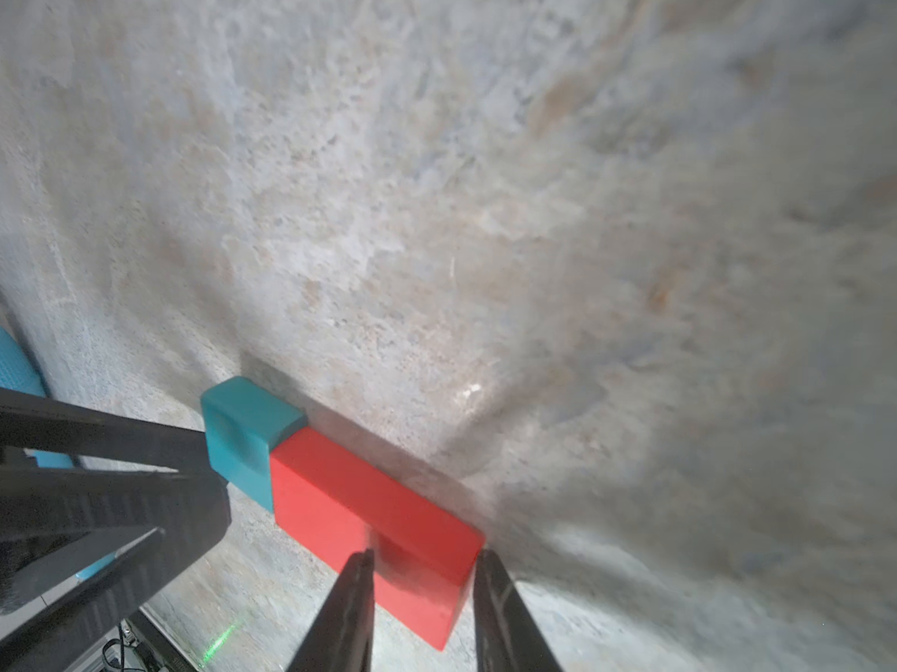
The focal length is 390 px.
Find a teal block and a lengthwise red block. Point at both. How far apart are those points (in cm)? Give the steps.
Teal block: at (250, 420), depth ≈ 11.1 cm
Lengthwise red block: at (347, 509), depth ≈ 9.7 cm
Gap in the image plane ≈ 3.5 cm
Depth gap = 11.1 - 9.7 = 1.4 cm
Total distance = √(gap in the image plane² + depth gap²) = √(3.5² + 1.4²) = 3.8 cm
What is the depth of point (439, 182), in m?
0.074
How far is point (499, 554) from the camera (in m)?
0.101
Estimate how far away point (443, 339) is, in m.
0.085
